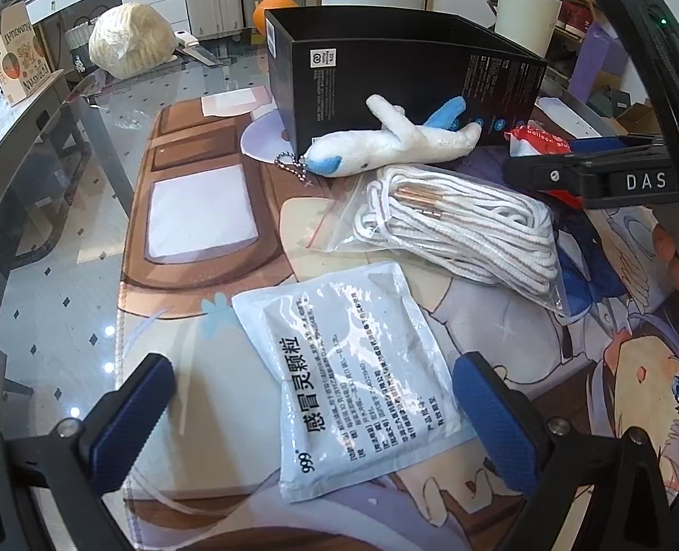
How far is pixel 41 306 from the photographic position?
0.125m

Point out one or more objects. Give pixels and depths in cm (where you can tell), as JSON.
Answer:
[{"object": "white medicine pouch", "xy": [349, 381], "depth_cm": 11.0}, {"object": "bagged white rope", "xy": [463, 229]}, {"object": "black box", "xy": [403, 83], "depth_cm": 15.8}, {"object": "printed mat", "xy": [203, 219], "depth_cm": 15.8}]

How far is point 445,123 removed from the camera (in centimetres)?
16.4

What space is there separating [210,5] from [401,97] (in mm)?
1815

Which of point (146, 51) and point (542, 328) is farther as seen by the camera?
point (146, 51)

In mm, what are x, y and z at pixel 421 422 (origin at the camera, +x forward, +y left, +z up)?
(103, -28, -50)

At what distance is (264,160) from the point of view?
18.7 cm

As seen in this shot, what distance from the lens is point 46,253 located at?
0.145 metres

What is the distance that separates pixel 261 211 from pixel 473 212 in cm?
10.2

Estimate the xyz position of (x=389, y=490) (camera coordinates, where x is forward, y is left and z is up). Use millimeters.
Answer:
(94, -18, -71)

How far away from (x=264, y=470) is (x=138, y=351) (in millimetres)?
69

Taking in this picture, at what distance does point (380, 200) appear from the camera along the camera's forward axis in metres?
0.147

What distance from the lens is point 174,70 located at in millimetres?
296

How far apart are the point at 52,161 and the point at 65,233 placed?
12.1cm

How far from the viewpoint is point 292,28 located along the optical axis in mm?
203

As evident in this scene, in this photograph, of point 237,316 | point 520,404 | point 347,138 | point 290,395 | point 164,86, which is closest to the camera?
point 520,404

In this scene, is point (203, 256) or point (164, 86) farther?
point (164, 86)

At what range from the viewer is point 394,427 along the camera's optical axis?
0.101m
